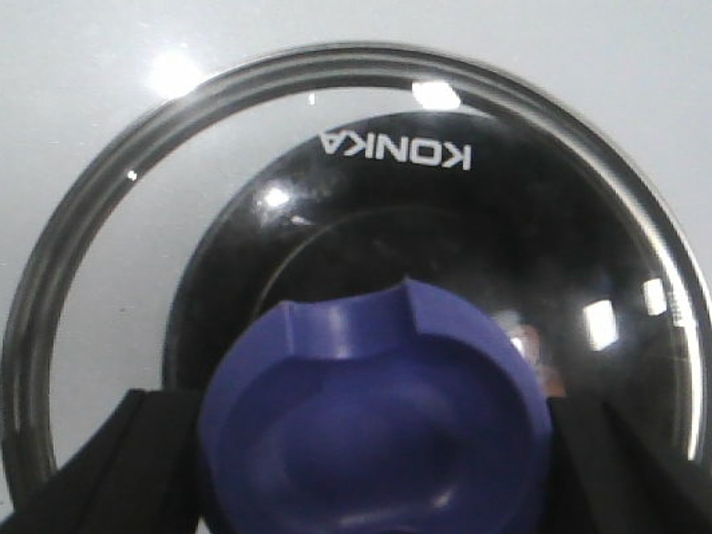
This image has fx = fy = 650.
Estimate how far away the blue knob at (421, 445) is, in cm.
9.5
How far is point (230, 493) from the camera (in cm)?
9.4
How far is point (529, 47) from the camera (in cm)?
31.7
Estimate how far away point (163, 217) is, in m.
0.307
